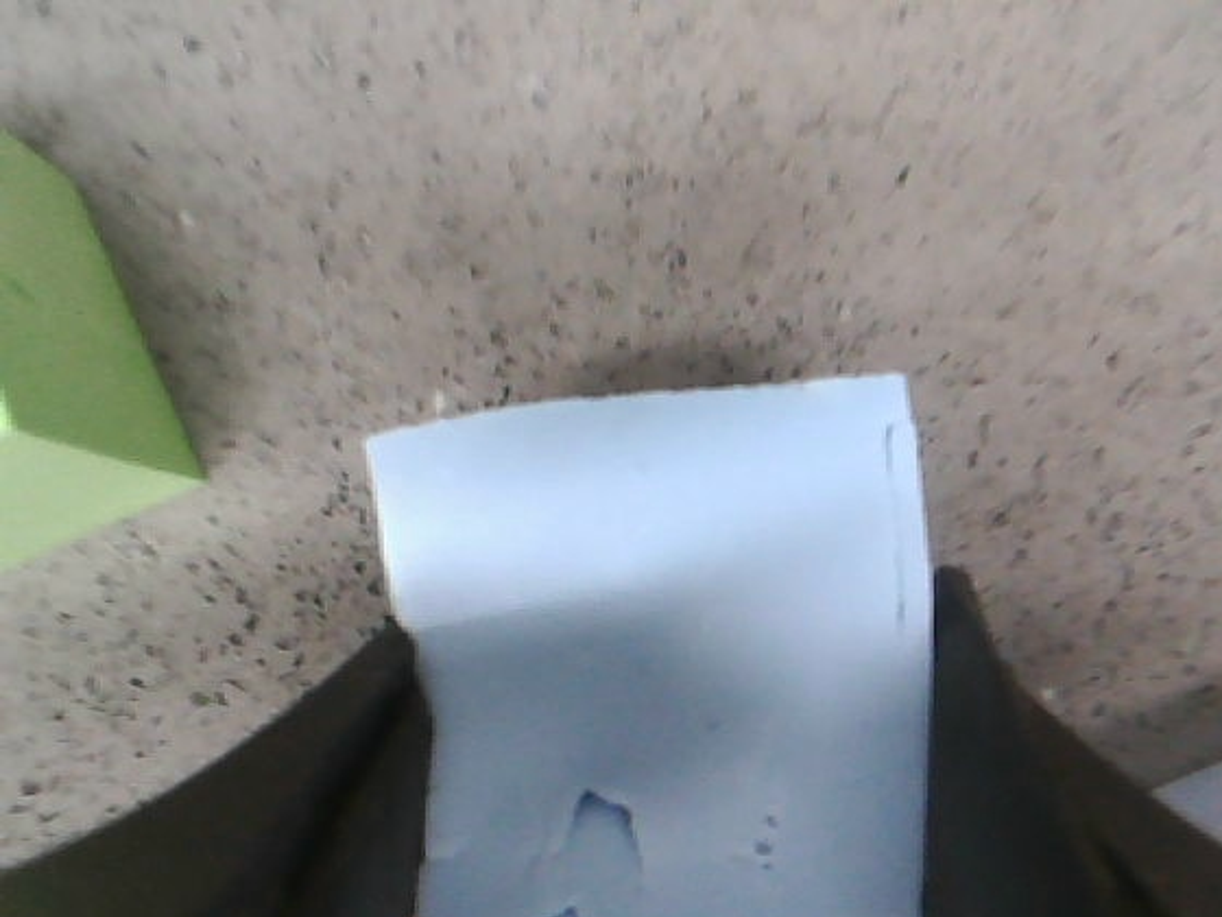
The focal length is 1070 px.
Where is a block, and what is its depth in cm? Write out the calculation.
Pixel: (662, 594)
Opposite edges: (433, 707), (928, 660)
Apparent span = sqrt((928 - 433)^2 + (707 - 660)^2) = 497 px
True span: about 5.2 cm
Depth = focal length * true span / apparent span = 1070 * 5.2 / 497 = 11.2 cm
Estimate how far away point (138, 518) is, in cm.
18.9
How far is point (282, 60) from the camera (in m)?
0.199
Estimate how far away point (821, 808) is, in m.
0.114
